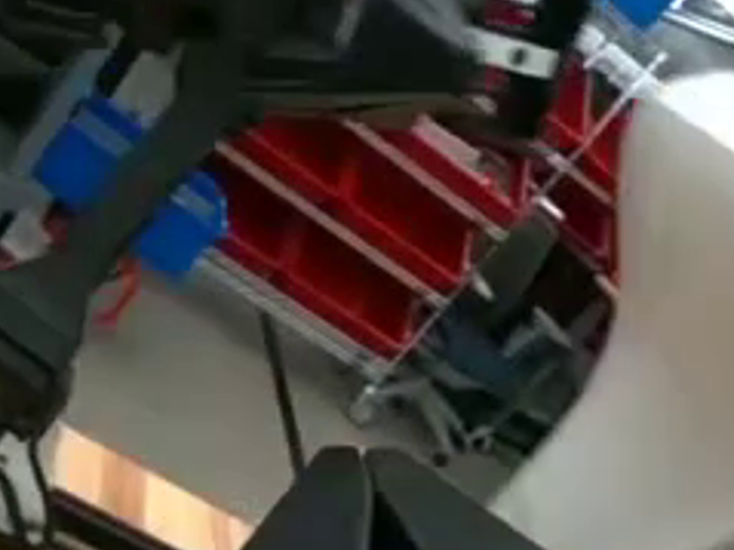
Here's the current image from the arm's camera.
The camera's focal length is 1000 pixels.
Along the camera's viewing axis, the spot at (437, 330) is 3.66 m out.
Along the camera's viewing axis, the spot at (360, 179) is 3.45 m out.
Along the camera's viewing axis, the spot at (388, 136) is 3.37 m out.
